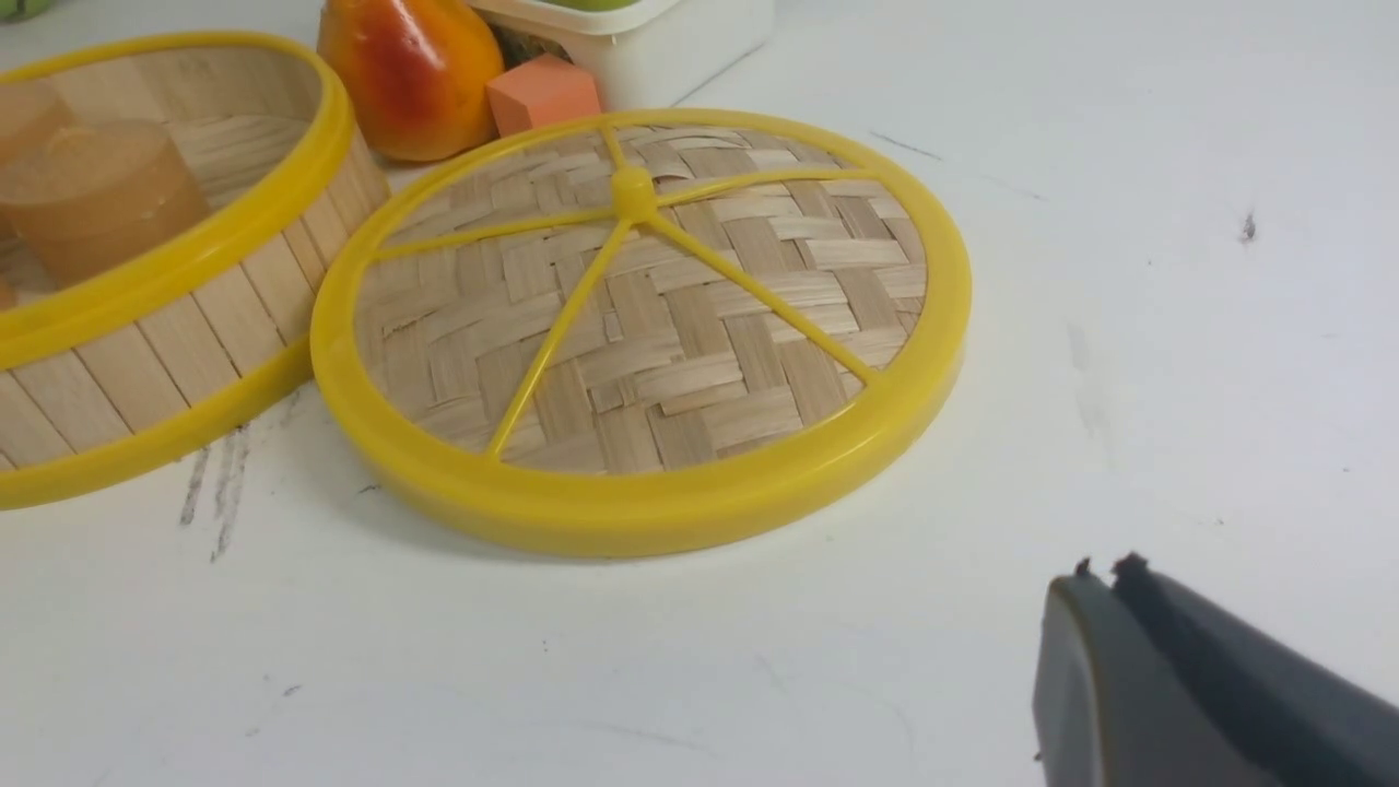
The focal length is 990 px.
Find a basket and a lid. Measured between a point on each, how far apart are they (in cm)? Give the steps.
Basket: pixel (153, 353), depth ≈ 32.1 cm
Lid: pixel (638, 331), depth ≈ 29.8 cm
Difference across the image ≈ 15.8 cm
Depth difference = 32.1 − 29.8 = 2.3 cm
Straight-line distance = √(difference across the image² + depth difference²) = √(15.8² + 2.3²) = 16.0 cm
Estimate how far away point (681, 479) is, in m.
0.269
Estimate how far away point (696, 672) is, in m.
0.257
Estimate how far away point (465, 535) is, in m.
0.302
